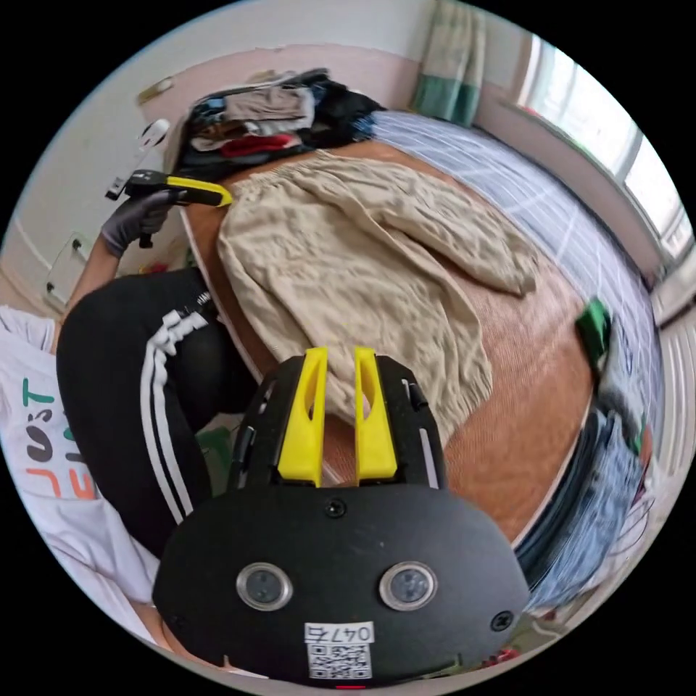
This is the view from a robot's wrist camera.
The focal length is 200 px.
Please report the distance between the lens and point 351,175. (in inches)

About 12.4 in

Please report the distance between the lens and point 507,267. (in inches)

About 11.1 in

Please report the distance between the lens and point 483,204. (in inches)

About 14.0 in

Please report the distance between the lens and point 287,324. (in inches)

About 9.0 in

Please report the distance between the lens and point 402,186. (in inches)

About 12.4 in

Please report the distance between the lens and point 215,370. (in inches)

About 9.5 in

